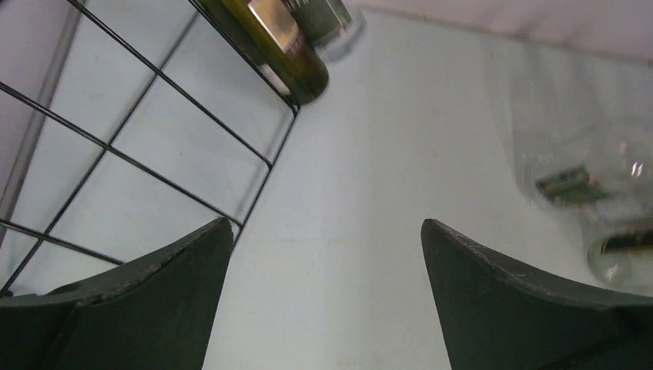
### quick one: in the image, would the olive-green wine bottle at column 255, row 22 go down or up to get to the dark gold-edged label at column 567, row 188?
down

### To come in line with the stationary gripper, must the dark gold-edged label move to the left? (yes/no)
yes

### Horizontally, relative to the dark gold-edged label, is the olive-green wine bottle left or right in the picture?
left

